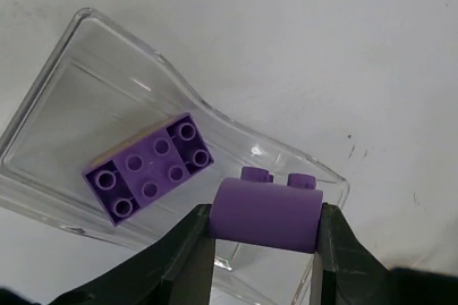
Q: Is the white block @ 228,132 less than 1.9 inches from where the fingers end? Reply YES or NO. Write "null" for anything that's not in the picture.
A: null
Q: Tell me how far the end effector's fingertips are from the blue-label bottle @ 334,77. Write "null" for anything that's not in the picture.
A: null
Q: Where in the image can you see a purple brick? Write "null" for anything that's not in the picture.
A: 268,213
